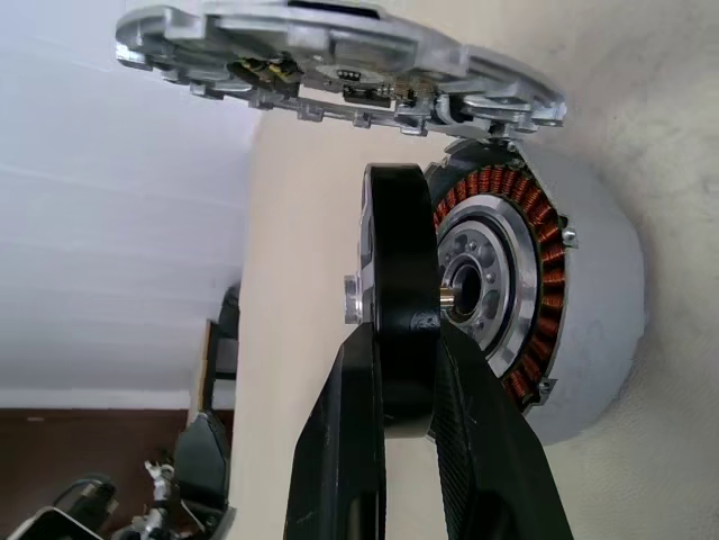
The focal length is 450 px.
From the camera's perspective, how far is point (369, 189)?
0.097 m

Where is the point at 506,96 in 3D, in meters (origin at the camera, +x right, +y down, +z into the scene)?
(0.026, -0.029, 0.074)

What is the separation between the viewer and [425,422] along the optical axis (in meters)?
0.091

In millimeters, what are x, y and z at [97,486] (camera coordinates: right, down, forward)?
(-144, 122, 240)

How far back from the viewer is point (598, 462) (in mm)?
114

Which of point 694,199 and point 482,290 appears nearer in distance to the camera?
point 694,199

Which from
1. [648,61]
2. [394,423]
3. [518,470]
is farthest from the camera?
[648,61]

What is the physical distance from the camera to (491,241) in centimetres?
12.8

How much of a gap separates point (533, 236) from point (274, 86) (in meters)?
0.073

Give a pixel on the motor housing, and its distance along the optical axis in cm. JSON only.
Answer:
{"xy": [584, 339], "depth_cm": 10.2}

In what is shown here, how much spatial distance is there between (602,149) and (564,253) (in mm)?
45

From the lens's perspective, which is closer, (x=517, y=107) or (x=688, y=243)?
(x=517, y=107)

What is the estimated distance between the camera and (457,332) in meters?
0.088

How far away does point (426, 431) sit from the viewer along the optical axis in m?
0.095

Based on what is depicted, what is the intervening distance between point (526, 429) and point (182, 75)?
0.294 feet

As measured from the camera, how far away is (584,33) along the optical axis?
0.447 ft

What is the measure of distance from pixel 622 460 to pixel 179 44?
0.434ft

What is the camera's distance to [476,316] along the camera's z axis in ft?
0.402
